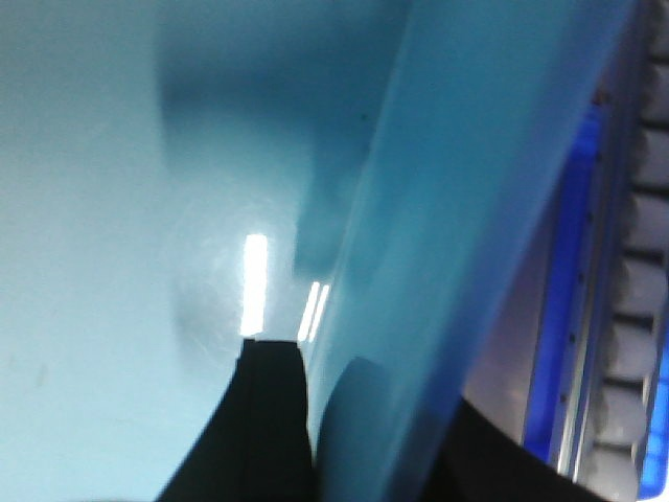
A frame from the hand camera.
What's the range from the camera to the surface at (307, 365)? Its depth is about 15.7 cm.
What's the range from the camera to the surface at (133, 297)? Its depth is about 18.3 cm.
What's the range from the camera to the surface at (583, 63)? Its depth is about 13.1 cm.
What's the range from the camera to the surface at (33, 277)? Its depth is about 17.5 cm.
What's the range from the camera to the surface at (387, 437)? Its depth is about 6.8 cm.
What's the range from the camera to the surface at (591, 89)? Its depth is about 18.4 cm.
